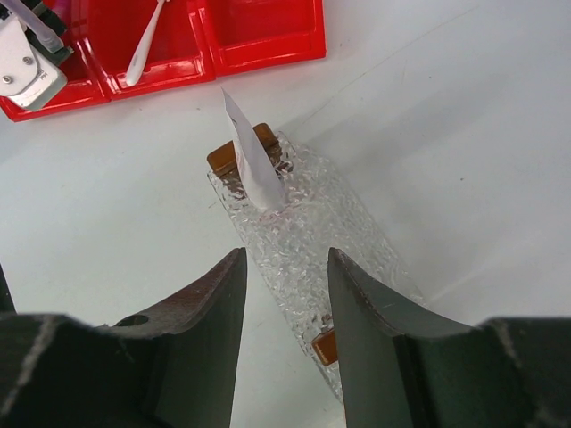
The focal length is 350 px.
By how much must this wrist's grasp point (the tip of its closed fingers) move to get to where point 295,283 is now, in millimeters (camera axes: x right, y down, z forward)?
(7, 48, 185)

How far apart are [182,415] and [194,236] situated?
30.3 cm

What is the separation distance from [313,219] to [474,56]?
25.3 cm

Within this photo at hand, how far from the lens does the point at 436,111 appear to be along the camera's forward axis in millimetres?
366

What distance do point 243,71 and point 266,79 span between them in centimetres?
3.1

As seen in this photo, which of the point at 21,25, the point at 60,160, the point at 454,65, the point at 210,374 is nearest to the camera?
the point at 210,374

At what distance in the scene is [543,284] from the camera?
1.026 ft

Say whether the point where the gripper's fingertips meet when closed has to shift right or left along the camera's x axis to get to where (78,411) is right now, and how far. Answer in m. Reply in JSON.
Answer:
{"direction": "left", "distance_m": 0.022}

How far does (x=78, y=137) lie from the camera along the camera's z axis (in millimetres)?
411

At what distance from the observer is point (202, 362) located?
0.243 feet

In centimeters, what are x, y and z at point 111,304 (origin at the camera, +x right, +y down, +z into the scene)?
(-18.2, 9.0, 35.5)

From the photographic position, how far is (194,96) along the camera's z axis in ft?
1.330

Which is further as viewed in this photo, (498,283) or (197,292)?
(498,283)

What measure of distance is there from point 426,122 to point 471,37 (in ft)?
0.383

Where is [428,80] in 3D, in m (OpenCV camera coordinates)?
(0.151, -0.147, 0.376)

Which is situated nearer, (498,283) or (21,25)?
(21,25)

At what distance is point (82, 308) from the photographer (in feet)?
1.172

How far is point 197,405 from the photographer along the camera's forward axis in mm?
75

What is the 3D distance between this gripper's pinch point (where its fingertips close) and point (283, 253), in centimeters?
19.4

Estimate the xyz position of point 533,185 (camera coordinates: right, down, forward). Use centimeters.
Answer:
(23.8, -3.1, 33.6)

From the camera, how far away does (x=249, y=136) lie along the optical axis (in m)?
0.214

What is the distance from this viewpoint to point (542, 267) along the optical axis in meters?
0.316

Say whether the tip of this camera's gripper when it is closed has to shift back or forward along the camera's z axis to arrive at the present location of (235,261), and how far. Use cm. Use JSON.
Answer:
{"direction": "back", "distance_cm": 2.6}

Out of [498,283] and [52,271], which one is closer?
[498,283]

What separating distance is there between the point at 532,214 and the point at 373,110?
18.6 centimetres

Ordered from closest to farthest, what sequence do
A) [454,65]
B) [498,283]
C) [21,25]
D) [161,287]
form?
[21,25] → [498,283] → [161,287] → [454,65]

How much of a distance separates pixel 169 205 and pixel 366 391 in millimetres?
337
